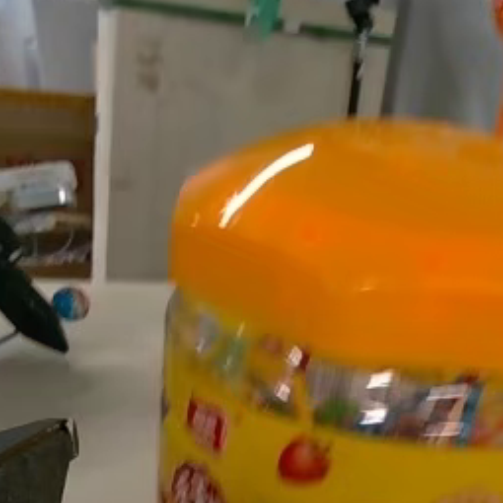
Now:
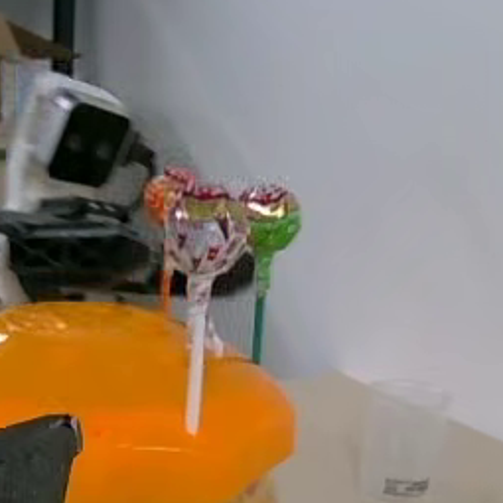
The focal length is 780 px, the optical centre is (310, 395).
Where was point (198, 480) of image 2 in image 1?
out of view
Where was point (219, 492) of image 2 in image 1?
out of view
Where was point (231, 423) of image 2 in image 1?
out of view
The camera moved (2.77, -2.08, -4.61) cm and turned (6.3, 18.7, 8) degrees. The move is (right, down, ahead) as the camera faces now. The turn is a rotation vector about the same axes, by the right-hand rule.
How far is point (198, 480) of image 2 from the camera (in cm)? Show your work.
In image 1: out of view, so can't triangulate
Estimated depth ~ 23.2 cm
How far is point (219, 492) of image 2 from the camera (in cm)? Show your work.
In image 1: out of view, so can't triangulate
Estimated depth ~ 23.8 cm
